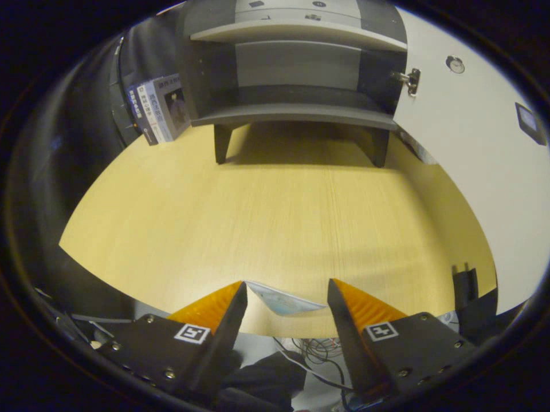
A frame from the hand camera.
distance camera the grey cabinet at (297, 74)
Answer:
The depth is 0.400 m.
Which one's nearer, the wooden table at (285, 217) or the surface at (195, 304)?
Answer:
That would be the surface at (195, 304).
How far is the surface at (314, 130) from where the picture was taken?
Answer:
0.438 m or so.
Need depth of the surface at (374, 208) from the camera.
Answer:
Roughly 0.271 m from the viewpoint.
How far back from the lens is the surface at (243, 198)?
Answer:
Somewhere near 0.298 m.
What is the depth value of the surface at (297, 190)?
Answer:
Close to 0.303 m.
